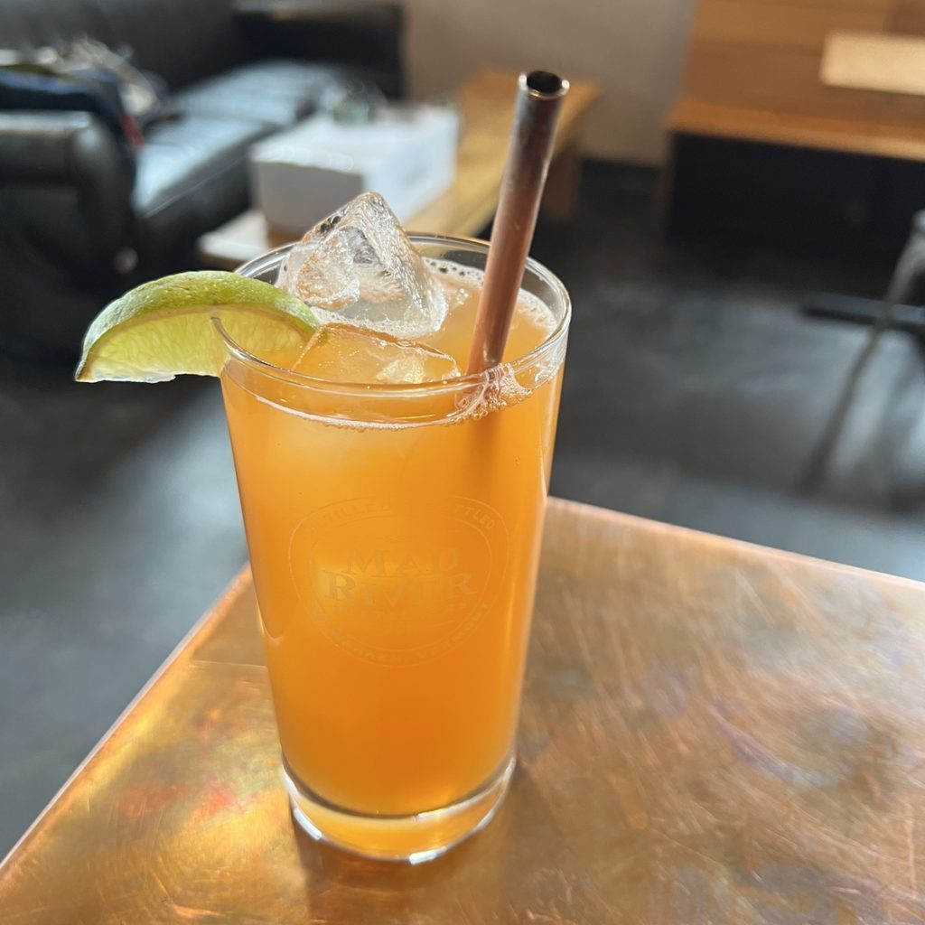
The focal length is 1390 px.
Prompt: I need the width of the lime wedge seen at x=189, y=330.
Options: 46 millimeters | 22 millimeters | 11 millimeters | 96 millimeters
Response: 22 millimeters

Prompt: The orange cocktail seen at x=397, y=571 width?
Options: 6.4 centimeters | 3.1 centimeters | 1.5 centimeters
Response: 6.4 centimeters

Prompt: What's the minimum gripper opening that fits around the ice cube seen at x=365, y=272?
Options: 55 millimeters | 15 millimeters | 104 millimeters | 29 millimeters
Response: 29 millimeters

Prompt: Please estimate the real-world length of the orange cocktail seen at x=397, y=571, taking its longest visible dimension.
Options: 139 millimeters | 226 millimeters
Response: 139 millimeters

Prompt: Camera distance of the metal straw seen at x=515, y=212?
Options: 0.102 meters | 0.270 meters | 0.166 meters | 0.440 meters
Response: 0.270 meters

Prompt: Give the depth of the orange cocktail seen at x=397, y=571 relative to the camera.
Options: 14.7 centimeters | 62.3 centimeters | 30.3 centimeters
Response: 30.3 centimeters

